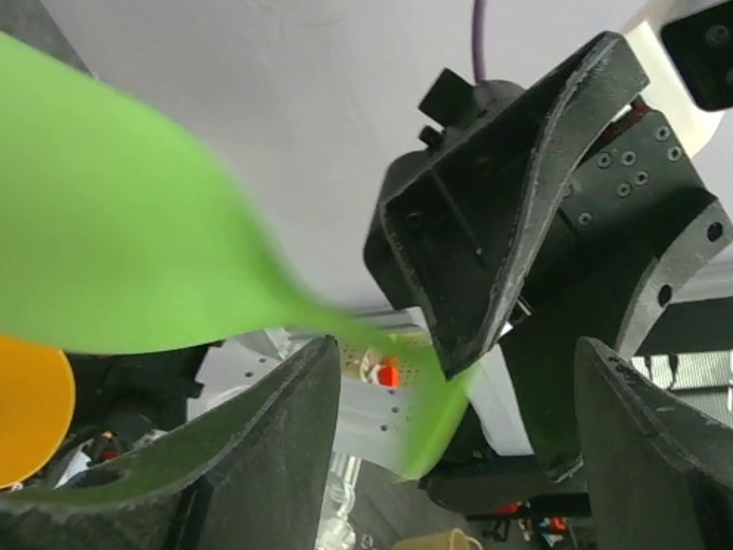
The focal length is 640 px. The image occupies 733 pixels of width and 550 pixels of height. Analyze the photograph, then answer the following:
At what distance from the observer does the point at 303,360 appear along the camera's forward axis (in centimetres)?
12.3

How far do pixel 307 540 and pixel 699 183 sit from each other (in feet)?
0.627

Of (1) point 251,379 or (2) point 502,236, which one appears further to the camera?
(1) point 251,379

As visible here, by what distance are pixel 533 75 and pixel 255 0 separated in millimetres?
279

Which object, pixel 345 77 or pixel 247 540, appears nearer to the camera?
pixel 247 540

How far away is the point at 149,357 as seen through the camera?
52.4 cm

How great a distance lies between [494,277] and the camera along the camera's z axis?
18.2cm

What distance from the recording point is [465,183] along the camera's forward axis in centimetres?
21.0

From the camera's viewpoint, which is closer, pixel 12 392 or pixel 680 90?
pixel 680 90

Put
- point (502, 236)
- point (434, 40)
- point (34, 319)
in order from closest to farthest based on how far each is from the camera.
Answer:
point (34, 319), point (502, 236), point (434, 40)

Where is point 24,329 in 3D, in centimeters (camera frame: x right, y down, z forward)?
(-8.2, 1.3, 17.0)

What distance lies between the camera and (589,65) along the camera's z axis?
19.1cm

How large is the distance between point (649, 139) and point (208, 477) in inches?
7.83

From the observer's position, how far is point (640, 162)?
220 millimetres

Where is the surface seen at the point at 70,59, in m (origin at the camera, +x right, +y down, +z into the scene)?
(-0.281, -0.208, 0.658)

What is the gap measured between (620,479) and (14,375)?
1.273 feet

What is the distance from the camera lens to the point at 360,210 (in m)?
0.788

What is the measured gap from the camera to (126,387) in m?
0.517

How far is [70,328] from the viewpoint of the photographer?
0.171m

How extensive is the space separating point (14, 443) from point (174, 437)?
1.194 ft

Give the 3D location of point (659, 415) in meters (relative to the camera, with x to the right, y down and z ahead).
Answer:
(0.043, 0.020, 0.088)

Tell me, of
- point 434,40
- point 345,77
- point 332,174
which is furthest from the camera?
point 332,174

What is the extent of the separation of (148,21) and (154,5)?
0.020 meters
